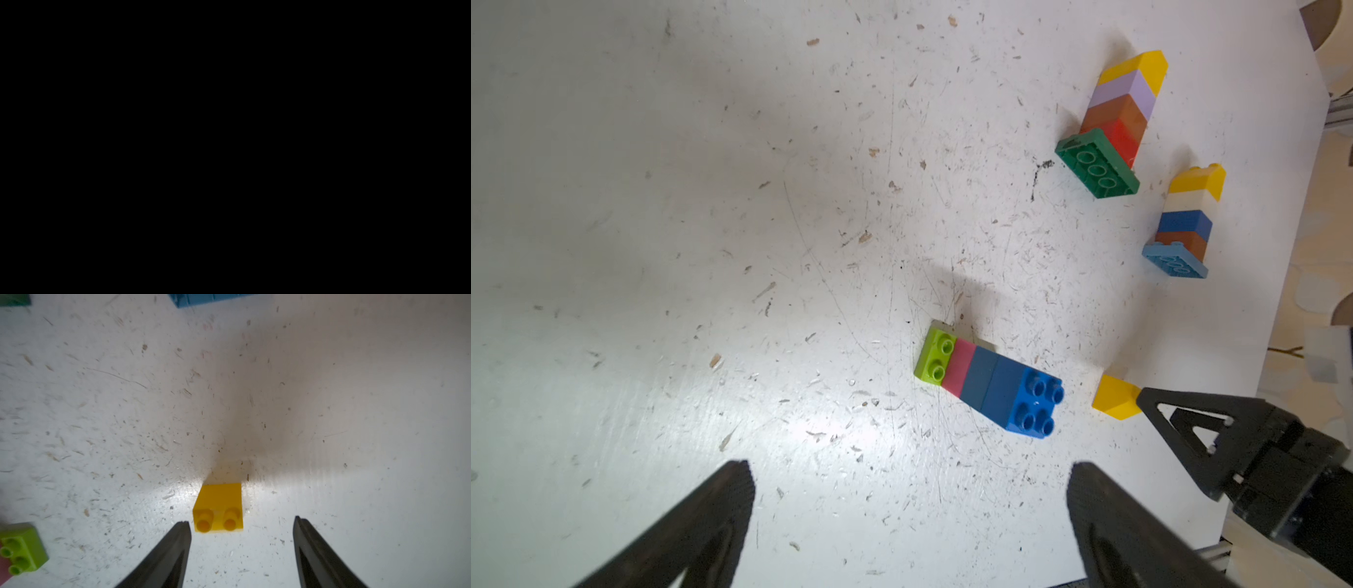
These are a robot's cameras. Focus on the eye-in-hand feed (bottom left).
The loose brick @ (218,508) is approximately 32 mm in width.
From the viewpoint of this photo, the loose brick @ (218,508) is 108 mm away.
